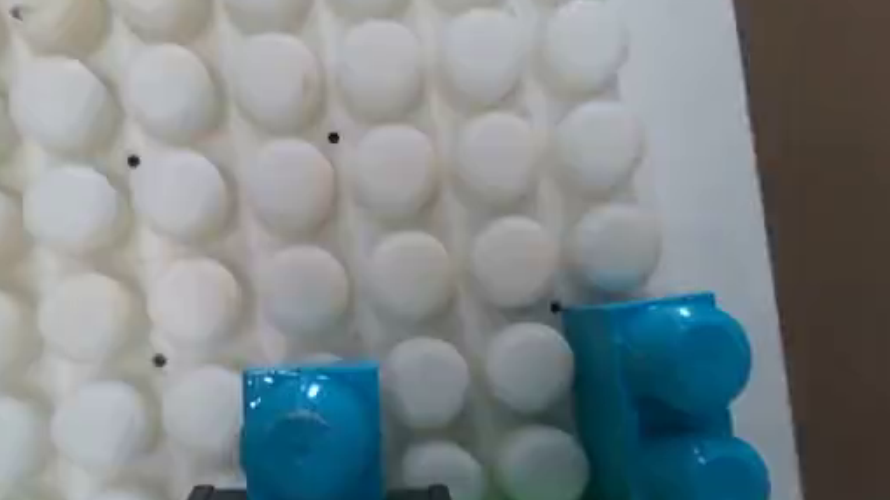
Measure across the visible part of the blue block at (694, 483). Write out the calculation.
Physical span: about 4.8 cm
Endpoints: (596, 498), (767, 473)
Span in the image = sqrt((767 - 596)^2 + (498 - 473)^2) = 173 px
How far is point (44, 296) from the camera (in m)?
0.20
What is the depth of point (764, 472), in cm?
16.2
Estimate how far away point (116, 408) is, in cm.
19.3
